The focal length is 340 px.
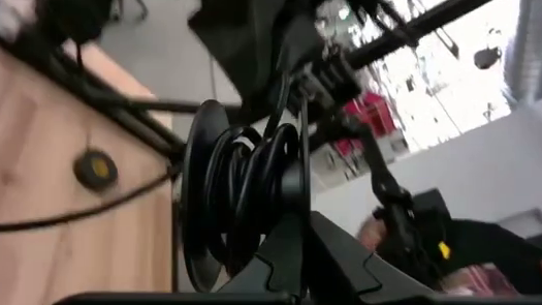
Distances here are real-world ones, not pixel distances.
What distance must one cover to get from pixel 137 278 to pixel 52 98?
0.346 meters

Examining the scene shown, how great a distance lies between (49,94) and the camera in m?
0.576

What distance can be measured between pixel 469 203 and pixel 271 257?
373.2cm

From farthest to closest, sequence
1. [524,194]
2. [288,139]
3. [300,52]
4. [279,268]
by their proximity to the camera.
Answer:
1. [524,194]
2. [300,52]
3. [288,139]
4. [279,268]

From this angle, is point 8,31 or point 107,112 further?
point 107,112

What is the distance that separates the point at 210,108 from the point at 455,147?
3.920 meters

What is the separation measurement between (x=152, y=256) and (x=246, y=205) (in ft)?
1.915

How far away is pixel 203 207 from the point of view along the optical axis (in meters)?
0.111

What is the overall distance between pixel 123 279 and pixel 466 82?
4.689 m

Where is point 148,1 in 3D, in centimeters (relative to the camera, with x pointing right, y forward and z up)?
(-109.4, 300.3, 133.7)

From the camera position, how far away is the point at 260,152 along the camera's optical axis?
0.115 metres

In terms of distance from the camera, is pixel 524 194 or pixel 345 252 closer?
pixel 345 252

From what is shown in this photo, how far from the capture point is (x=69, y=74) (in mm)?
612

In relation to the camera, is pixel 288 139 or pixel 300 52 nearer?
pixel 288 139

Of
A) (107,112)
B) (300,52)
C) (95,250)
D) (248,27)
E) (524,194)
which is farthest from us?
(524,194)

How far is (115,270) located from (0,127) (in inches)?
10.67

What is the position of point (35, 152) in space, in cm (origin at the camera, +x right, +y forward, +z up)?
(-36.0, 50.4, 0.0)

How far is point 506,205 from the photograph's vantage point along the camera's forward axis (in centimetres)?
307.4

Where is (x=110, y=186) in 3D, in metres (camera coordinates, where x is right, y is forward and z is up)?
(-0.287, 0.593, -0.061)

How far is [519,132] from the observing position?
10.790 feet

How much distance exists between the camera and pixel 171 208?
2.414 ft

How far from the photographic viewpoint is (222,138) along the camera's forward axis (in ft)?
0.397

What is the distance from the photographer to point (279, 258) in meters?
0.070
